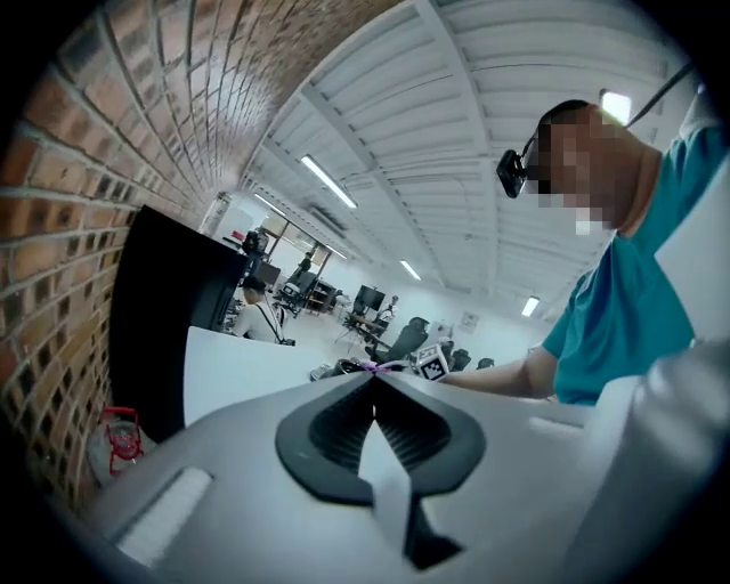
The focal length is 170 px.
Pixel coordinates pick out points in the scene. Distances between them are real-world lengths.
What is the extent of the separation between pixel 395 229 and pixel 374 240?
87.2cm

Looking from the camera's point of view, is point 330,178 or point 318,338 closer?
point 330,178

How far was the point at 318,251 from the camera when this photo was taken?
4589 millimetres

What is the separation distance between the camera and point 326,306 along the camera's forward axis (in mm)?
4478

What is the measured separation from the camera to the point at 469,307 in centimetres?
391.1

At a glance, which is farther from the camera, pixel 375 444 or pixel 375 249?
pixel 375 249

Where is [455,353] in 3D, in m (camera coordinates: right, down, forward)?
(1.918, 1.402, 3.411)

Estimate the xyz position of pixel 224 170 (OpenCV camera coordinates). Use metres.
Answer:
(-1.338, -1.107, 1.138)

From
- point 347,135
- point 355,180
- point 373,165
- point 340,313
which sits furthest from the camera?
point 340,313

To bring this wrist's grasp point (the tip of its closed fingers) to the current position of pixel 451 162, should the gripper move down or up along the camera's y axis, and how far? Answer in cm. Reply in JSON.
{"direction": "up", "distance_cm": 152.4}

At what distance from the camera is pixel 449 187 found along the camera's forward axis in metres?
1.982

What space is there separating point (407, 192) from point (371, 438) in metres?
2.930

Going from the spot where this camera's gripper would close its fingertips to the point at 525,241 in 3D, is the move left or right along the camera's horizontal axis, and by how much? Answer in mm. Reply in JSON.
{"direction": "right", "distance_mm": 2350}

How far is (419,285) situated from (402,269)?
2.117ft

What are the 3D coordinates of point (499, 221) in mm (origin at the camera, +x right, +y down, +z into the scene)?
(1868, -959, 2023)

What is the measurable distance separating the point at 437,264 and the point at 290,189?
4287 mm

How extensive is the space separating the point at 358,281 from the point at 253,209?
388.6cm

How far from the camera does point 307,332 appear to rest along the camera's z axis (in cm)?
334.2

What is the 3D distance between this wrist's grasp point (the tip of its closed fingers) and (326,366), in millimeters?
564

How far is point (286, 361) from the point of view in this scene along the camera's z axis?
60.5 centimetres

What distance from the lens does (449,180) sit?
73.98 inches

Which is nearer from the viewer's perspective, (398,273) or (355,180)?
(355,180)

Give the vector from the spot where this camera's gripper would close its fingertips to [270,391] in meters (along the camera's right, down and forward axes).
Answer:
(-0.277, 0.233, 0.291)

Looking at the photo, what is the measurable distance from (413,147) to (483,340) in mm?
4049

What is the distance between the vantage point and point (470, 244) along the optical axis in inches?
112.77

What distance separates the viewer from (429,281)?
14.643ft

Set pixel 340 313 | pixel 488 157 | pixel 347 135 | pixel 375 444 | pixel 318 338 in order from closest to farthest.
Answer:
pixel 375 444 < pixel 488 157 < pixel 347 135 < pixel 318 338 < pixel 340 313
